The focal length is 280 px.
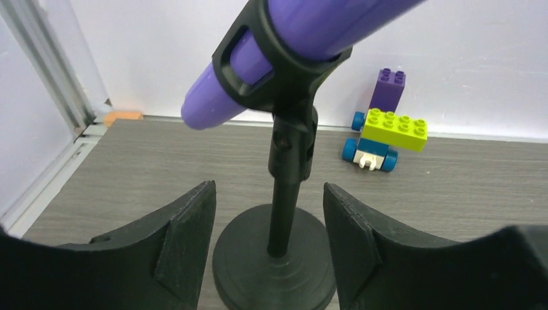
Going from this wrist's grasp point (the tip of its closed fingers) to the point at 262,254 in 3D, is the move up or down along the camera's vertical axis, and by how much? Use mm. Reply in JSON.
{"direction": "down", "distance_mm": 65}

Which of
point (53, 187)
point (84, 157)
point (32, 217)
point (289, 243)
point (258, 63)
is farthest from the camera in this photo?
point (84, 157)

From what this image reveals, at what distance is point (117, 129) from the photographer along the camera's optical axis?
1.259ft

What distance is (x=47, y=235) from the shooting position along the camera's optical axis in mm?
264

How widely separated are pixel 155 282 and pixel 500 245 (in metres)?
0.076

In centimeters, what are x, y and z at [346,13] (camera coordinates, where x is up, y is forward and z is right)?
(4.0, 7.7, 2.0)

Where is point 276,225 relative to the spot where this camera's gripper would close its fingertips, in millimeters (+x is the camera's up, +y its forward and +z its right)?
(-31, 47, 4)

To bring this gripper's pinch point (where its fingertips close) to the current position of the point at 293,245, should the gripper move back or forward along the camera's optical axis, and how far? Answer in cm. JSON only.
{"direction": "forward", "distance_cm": 9.5}

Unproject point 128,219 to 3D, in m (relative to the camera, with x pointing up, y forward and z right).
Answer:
(-0.063, 0.278, -0.146)

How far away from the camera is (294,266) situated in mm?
230

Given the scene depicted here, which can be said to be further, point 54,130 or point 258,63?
point 54,130

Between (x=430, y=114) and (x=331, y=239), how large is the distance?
34.8 cm

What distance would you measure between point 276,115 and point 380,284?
83mm

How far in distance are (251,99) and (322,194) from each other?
8.21 inches

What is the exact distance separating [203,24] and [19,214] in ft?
0.941

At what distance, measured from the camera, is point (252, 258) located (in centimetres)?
23.3

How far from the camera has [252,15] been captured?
95mm

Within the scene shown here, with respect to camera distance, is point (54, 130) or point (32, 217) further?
point (54, 130)

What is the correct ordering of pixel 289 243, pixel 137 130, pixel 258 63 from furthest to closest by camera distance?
pixel 137 130, pixel 289 243, pixel 258 63

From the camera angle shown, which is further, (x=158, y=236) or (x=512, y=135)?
(x=512, y=135)

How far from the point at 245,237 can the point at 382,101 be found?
22.8 cm

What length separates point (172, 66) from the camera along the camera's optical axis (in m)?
0.374

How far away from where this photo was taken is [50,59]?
1.169ft

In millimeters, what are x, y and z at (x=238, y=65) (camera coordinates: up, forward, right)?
(38, 115, -15)

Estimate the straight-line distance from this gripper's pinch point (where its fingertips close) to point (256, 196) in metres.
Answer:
0.158

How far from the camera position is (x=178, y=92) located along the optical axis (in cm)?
40.0

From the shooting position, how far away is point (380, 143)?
0.306m
